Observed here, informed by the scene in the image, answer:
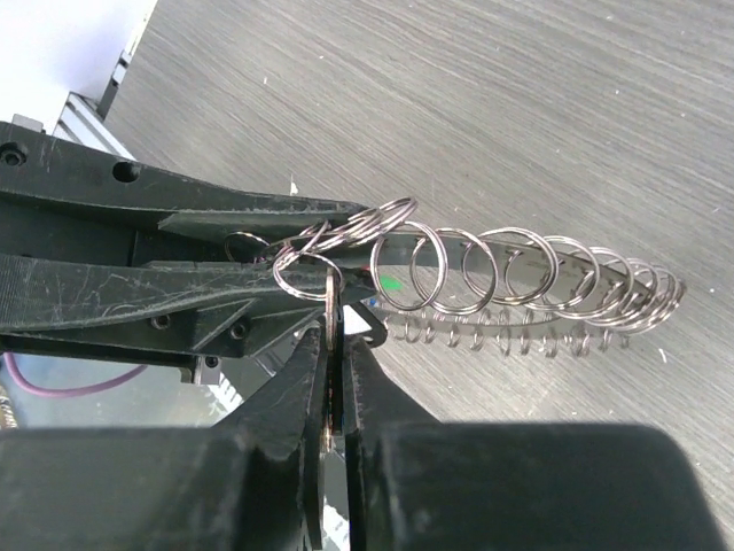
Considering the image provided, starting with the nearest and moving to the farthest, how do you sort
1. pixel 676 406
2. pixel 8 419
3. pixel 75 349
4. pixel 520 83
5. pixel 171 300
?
1. pixel 171 300
2. pixel 75 349
3. pixel 676 406
4. pixel 520 83
5. pixel 8 419

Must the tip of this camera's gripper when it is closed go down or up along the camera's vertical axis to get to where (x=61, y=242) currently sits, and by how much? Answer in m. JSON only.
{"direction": "up", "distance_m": 0.031}

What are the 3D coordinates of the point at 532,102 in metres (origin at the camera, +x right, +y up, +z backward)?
(0.124, 0.130, -0.379)

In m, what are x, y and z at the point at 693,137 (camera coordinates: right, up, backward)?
(0.211, 0.090, -0.329)

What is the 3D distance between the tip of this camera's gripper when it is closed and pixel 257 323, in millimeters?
53

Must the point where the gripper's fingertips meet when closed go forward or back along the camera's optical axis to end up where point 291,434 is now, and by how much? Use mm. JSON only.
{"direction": "back", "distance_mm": 76}

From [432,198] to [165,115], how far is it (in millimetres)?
358

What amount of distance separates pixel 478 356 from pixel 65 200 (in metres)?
0.316

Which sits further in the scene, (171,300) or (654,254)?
(654,254)

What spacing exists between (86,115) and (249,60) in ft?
0.952

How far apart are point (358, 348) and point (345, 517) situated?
66mm

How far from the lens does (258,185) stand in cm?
50.6

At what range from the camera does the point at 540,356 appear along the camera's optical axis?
371mm

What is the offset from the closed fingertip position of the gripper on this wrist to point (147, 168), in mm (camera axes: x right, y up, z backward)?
(-61, 54, -6)

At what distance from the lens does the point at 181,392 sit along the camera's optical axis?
54.7 centimetres

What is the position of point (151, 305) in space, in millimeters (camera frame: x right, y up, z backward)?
(-64, -9, -145)

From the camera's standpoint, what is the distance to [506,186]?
38.6cm

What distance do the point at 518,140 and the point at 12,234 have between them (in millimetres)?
337

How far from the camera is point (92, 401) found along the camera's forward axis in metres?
0.627

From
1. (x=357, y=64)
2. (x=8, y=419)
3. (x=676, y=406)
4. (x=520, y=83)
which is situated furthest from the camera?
(x=8, y=419)

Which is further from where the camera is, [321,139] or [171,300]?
[321,139]

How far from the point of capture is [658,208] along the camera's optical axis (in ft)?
1.109

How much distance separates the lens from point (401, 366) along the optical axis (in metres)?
0.423

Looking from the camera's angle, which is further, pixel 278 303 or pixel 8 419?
pixel 8 419

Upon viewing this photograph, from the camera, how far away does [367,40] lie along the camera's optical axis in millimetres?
448

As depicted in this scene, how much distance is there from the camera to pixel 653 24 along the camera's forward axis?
342 millimetres

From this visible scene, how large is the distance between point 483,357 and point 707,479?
0.519 feet
